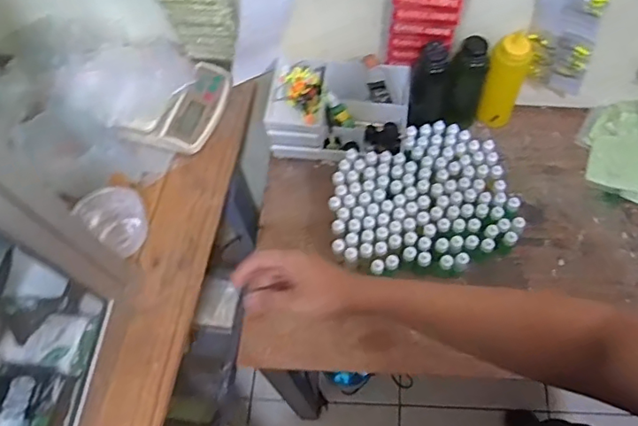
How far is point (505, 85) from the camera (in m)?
0.898
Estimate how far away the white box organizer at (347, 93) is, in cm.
92.6
